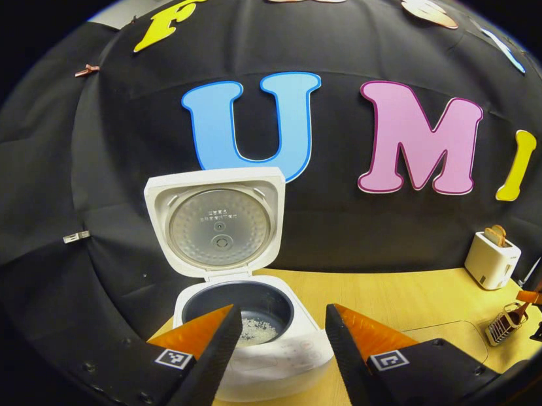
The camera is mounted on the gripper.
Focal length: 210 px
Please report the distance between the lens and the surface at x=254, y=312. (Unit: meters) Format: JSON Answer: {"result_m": 0.428}
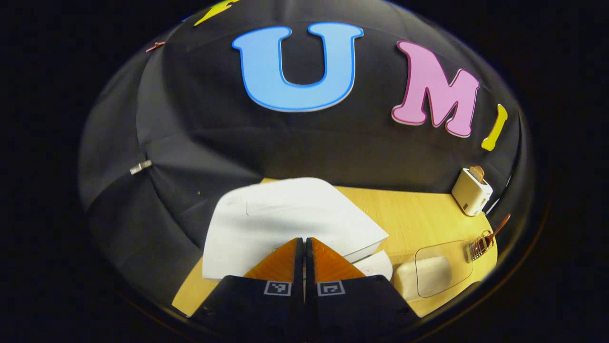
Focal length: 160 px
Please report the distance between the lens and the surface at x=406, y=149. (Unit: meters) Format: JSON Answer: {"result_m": 0.410}
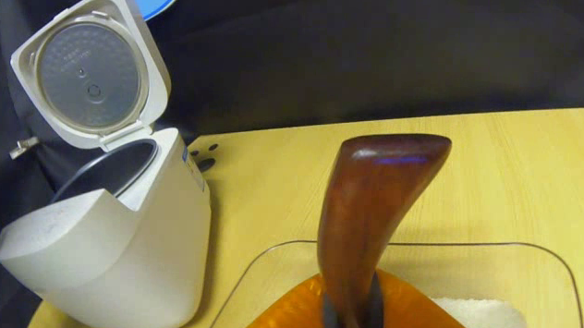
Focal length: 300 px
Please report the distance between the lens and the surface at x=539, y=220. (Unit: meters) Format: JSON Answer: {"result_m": 0.236}
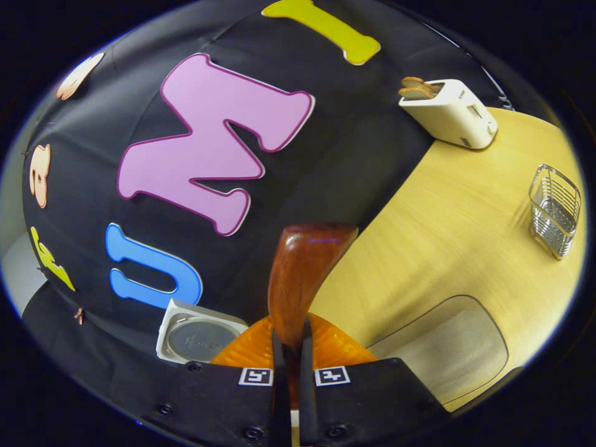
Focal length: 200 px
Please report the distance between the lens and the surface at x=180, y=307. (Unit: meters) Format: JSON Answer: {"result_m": 0.330}
